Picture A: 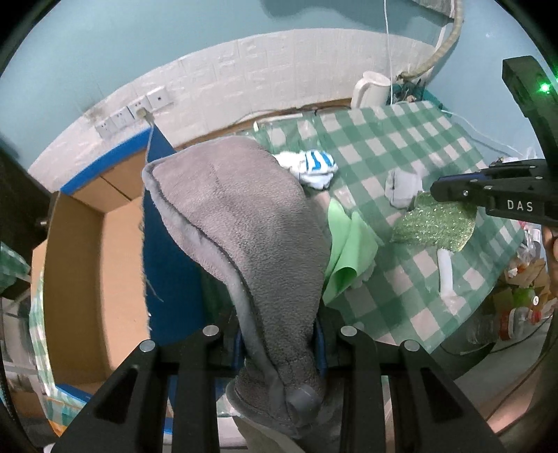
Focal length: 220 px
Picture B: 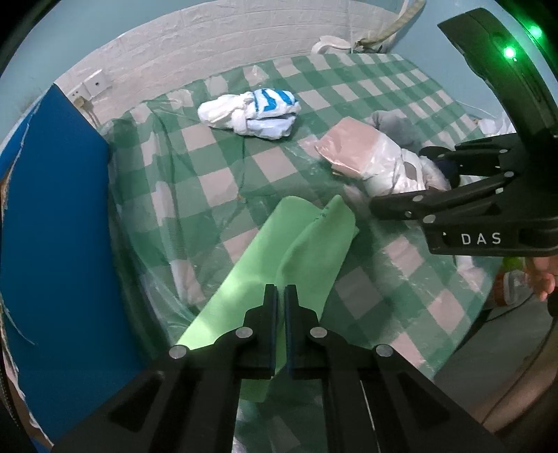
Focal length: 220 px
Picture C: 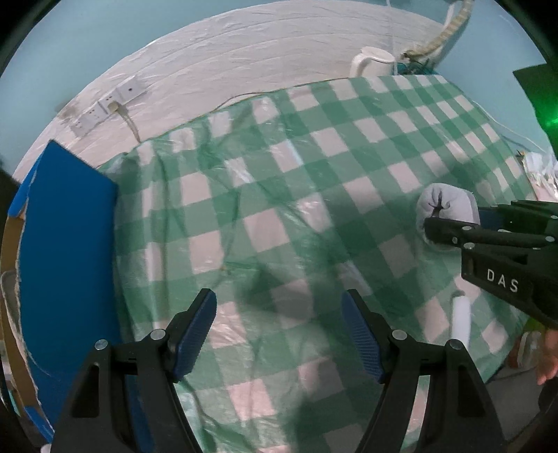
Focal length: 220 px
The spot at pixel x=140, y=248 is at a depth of 17.0 cm.
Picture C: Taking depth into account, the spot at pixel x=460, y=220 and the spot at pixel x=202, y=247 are 21.0 cm apart.
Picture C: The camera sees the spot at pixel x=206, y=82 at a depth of 57.0 cm.
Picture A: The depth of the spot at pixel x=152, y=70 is 46.5 cm.
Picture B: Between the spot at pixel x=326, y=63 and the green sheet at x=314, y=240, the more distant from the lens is the spot at pixel x=326, y=63.
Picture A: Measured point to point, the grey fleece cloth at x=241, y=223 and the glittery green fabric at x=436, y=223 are 17.7 cm apart.
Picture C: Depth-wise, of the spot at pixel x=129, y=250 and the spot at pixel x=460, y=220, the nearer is the spot at pixel x=460, y=220.
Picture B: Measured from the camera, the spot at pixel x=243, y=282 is 14.0 cm away.
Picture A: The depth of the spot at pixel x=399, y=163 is 31.3 cm.
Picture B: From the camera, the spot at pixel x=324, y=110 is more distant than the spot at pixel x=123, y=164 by 6.2 cm.
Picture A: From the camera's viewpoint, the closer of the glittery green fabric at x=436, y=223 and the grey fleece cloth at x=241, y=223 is the grey fleece cloth.
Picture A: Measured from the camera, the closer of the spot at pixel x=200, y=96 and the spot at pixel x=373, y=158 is the spot at pixel x=373, y=158.
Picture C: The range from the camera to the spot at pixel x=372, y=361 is 6.6 cm.
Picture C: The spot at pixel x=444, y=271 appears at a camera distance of 15.9 cm.
